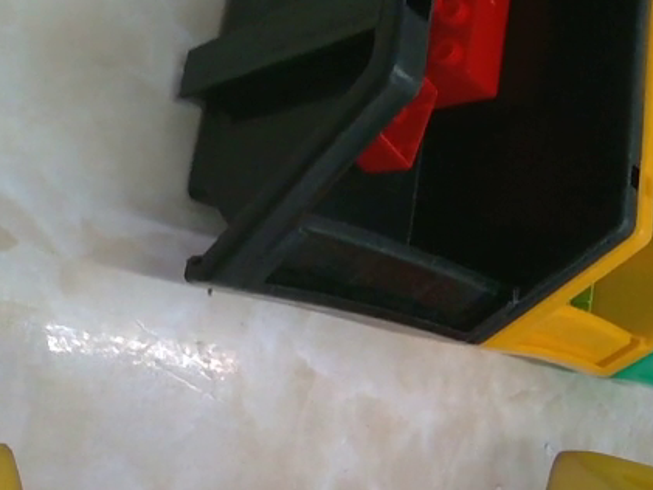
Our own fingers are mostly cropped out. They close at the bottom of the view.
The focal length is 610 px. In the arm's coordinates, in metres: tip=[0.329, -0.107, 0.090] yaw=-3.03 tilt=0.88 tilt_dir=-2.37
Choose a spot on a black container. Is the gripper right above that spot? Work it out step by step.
Black container: at (517, 196)
Spot straight below the gripper: (68, 404)
Offset right in the image ≈ 0.126 m
Offset up in the image ≈ 0.058 m
Image right, in the arm's axes = (cos(yaw), sin(yaw)) = (cos(-3.03), sin(-3.03)) = (-0.994, -0.111)
Image up, in the arm's axes = (-sin(yaw), cos(yaw)) = (0.111, -0.994)
Move = offset right × image right + offset up × image up = 0.126 × (-0.994, -0.111) + 0.058 × (0.111, -0.994) = (-0.119, -0.072) m
New position = tip + move = (0.329, -0.107) + (-0.119, -0.072) = (0.210, -0.179) m
Distance to move = √((-0.119)² + (-0.072)²) = 0.139 m
Lined up (within 0.02 m)? 0.139 ≥ 0.02, so no
